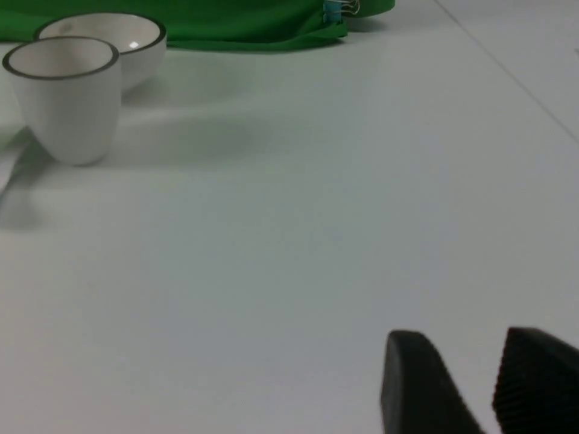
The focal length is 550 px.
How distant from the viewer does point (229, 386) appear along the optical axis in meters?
0.269

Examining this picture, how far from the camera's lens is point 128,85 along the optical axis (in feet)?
1.559

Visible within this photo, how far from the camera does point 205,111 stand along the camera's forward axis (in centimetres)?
49.3

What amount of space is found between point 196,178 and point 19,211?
0.124 metres

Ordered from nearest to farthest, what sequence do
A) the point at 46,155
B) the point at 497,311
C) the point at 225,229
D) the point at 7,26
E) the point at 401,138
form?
1. the point at 497,311
2. the point at 225,229
3. the point at 46,155
4. the point at 401,138
5. the point at 7,26

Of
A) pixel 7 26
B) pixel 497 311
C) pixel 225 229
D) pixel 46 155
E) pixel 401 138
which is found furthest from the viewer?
pixel 7 26

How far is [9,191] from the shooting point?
15.05 inches

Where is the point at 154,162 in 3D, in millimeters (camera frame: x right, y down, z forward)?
(-105, -42, 422)

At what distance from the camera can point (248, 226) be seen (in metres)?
0.369

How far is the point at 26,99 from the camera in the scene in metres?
0.365

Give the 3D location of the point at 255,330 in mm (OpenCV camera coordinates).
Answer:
(-19, 62, 298)

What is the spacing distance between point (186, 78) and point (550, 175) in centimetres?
34.2

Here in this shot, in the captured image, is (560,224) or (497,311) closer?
(497,311)

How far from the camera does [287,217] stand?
0.379 m

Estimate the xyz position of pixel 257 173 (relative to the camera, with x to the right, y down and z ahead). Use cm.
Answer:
(-2.4, -3.3, 41.9)

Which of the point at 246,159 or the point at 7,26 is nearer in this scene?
the point at 246,159

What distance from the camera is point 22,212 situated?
364mm

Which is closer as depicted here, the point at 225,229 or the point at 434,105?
the point at 225,229

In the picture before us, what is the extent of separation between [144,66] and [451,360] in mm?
343

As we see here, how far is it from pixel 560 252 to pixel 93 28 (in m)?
0.440

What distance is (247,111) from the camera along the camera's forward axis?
497 mm

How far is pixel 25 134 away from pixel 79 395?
252mm

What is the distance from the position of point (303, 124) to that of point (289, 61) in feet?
0.456
